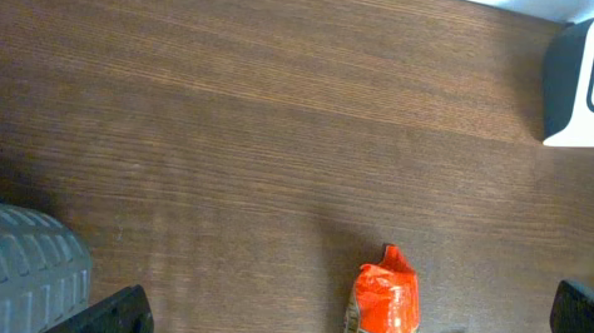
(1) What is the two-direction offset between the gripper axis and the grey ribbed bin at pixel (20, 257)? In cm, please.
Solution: 19.2 centimetres left, 7.9 centimetres down.
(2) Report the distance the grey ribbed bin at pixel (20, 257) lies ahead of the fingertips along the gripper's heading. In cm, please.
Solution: ~11.3 centimetres.
